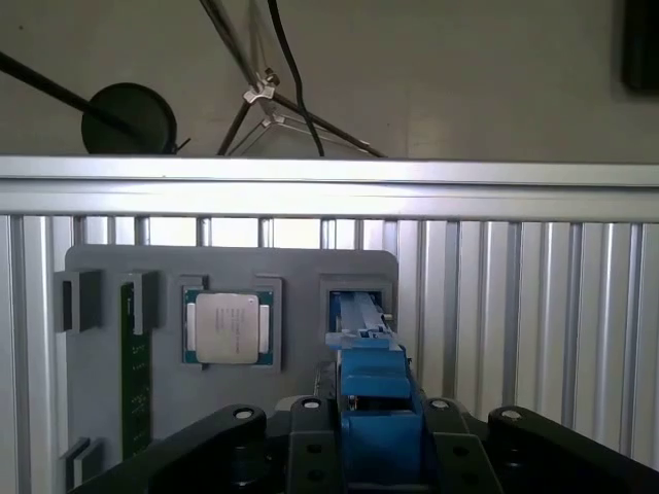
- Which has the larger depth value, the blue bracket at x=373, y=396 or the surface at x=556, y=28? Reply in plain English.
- Farther: the surface at x=556, y=28
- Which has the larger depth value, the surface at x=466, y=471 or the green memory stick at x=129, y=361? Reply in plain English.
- Farther: the green memory stick at x=129, y=361
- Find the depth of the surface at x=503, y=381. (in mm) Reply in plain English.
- Estimated at 264 mm.
